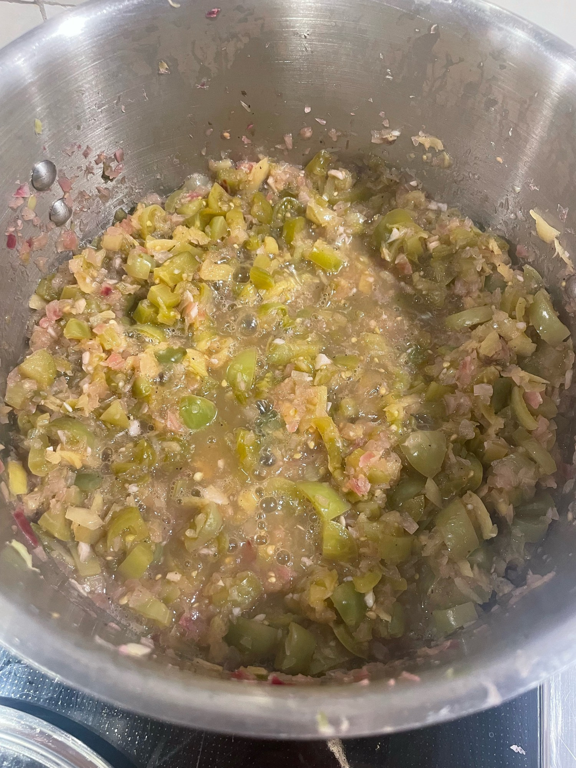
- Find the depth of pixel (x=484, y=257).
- Approx. 32.9 cm
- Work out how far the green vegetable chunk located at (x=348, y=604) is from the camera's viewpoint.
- Approx. 25.8 cm
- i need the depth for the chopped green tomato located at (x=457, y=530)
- Approx. 26.8 cm
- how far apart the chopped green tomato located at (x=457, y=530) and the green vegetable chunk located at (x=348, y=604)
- Approx. 5.5 cm
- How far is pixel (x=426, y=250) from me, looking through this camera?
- Approx. 34.7 cm
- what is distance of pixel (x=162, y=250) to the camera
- Approx. 34.0 cm
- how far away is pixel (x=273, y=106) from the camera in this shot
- Approx. 33.9 cm
